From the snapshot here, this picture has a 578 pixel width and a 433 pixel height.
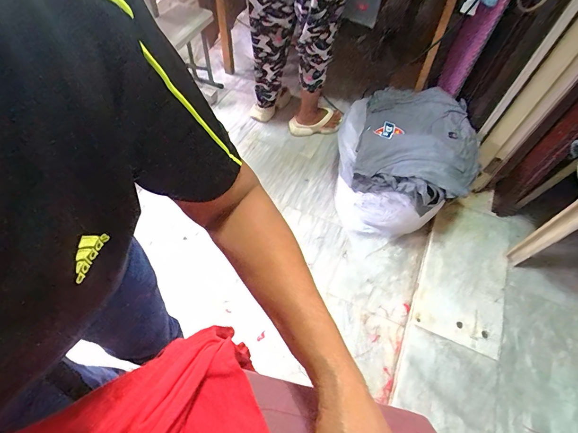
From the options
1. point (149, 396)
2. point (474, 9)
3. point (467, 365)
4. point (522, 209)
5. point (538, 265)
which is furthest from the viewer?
point (522, 209)

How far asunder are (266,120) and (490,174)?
1086mm

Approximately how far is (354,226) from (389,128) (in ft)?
1.374

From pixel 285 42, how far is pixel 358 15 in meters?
0.306

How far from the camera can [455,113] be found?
125.3 cm

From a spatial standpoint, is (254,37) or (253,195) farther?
(254,37)

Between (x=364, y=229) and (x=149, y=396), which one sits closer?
(x=149, y=396)

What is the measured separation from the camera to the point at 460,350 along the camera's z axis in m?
1.110

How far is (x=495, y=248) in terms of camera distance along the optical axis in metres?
1.344

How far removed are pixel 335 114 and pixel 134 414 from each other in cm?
174.6

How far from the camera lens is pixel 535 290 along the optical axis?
123.0 cm

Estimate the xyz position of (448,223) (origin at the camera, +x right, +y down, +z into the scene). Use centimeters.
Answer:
(69.9, 3.0, 146.1)

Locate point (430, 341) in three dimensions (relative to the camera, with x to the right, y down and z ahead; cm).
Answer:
(47.6, 42.0, 112.0)

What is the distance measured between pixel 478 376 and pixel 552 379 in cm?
26.0

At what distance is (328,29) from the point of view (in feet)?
3.836

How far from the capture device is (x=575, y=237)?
1233 millimetres

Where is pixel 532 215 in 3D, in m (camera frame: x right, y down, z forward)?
(1.098, -0.005, 1.497)

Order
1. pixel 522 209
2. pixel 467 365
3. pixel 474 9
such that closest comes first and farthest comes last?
pixel 467 365
pixel 474 9
pixel 522 209

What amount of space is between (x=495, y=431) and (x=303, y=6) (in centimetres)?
143.8

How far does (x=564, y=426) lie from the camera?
1.013m

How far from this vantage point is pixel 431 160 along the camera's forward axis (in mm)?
1119

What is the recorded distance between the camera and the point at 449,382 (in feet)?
3.399

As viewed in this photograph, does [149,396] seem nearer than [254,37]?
Yes
